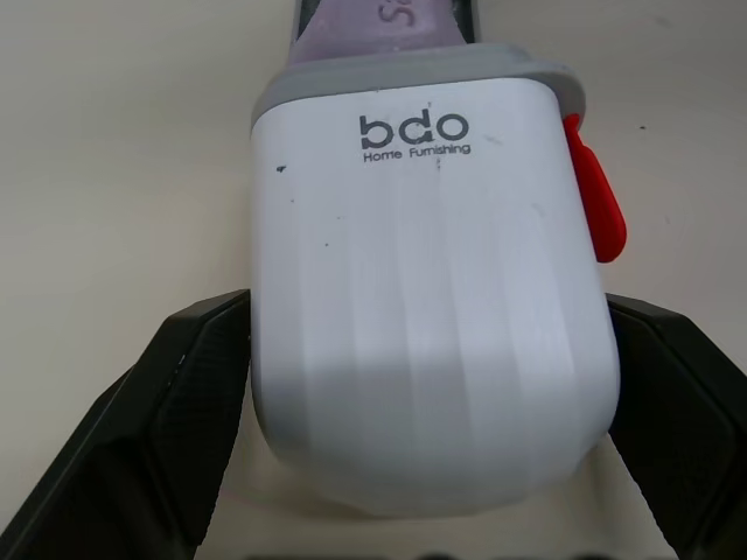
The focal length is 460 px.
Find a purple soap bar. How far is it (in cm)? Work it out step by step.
Pixel: (346, 28)
Opposite edges: (304, 32), (453, 16)
Size in the image = √((453 − 304)² + (32 − 16)²) = 150 px
Actual size ≈ 3.8 cm
Distance = focal length × actual size ÷ size in the image = 460 × 3.8 ÷ 150 = 11.7 cm
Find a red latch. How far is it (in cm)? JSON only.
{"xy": [608, 228], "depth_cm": 9.5}
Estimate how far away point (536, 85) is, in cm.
8.9
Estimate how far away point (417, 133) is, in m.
0.084
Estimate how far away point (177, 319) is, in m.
0.076
